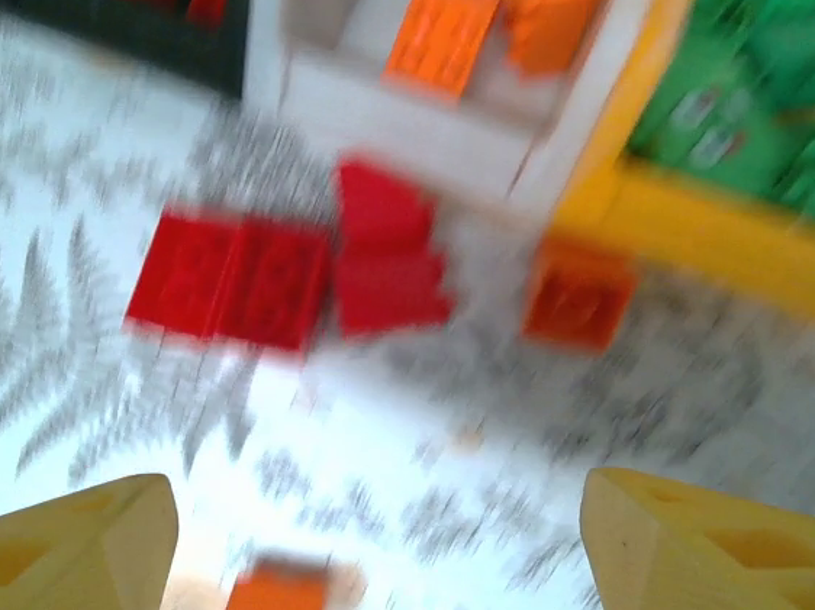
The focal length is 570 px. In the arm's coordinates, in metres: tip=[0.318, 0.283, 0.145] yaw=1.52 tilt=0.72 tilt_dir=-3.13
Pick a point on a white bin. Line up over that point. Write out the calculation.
White bin: at (398, 116)
Going straight down, the gripper lands at: (394, 469)
Offset right in the picture ≈ 0.006 m
Offset up in the picture ≈ 0.119 m
Picture right, in the arm's axes = (cos(yaw), sin(yaw)) = (cos(1.52), sin(1.52)) = (0.051, 0.999)
Picture up, in the arm's axes = (-sin(yaw), cos(yaw)) = (-0.999, 0.051)
Move = offset right * picture right + offset up * picture up = 0.006 * (0.051, 0.999) + 0.119 * (-0.999, 0.051) = (-0.119, 0.012) m
Target = tip + move = (0.318, 0.283) + (-0.119, 0.012) = (0.199, 0.295) m
Length of the move = sqrt((-0.119)^2 + 0.012^2) = 0.120 m
Lined up before the move (within 0.02 m)? 0.120 >= 0.02, so no
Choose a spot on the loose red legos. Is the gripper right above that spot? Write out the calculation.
Loose red legos: at (231, 283)
Going straight down, the gripper lands at: (394, 469)
Offset right in the picture ≈ -0.056 m
Offset up in the picture ≈ 0.066 m
Picture right, in the arm's axes = (cos(yaw), sin(yaw)) = (cos(1.52), sin(1.52)) = (0.051, 0.999)
Picture up, in the arm's axes = (-sin(yaw), cos(yaw)) = (-0.999, 0.051)
Move = offset right * picture right + offset up * picture up = -0.056 * (0.051, 0.999) + 0.066 * (-0.999, 0.051) = (-0.069, -0.053) m
Target = tip + move = (0.318, 0.283) + (-0.069, -0.053) = (0.249, 0.230) m
Length of the move = sqrt((-0.069)^2 + (-0.053)^2) = 0.087 m
Lined up (within 0.02 m)? 0.087 >= 0.02, so no
